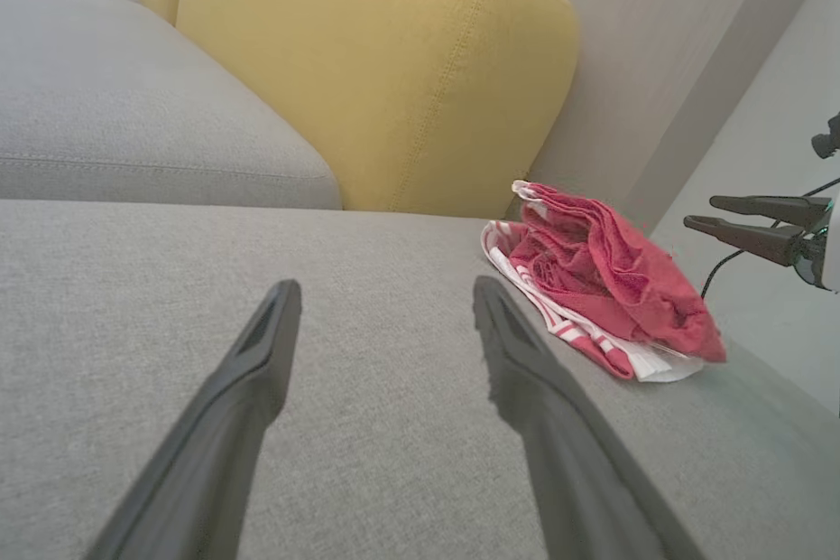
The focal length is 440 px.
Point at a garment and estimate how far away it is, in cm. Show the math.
Location: (594, 263)
Edge pixels: (524, 222), (717, 329)
Size in the image = sqrt((717 - 524)^2 + (329 - 222)^2) = 221 px
Real size ≈ 17.0 cm
Distance from the camera = focal length * real size / size in the image = 440 * 17.0 / 221 = 33.8 cm
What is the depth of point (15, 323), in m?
0.177
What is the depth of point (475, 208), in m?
0.744
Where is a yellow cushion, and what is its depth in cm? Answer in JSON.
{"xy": [393, 32], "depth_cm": 60.5}
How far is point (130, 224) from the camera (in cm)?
27.8
